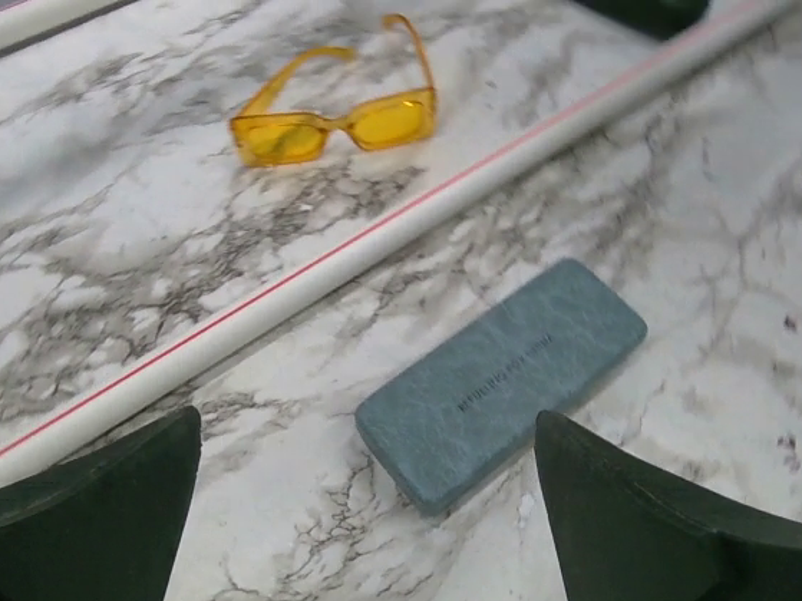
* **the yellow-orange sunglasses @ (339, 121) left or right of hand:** left
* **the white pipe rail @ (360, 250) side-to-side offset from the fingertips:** 0.5 inches left
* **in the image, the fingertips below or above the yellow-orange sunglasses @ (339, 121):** below
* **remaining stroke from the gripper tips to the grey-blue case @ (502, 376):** 3.9 inches
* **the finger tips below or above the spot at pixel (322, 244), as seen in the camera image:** below
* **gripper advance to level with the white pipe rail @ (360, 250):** 7.4 inches
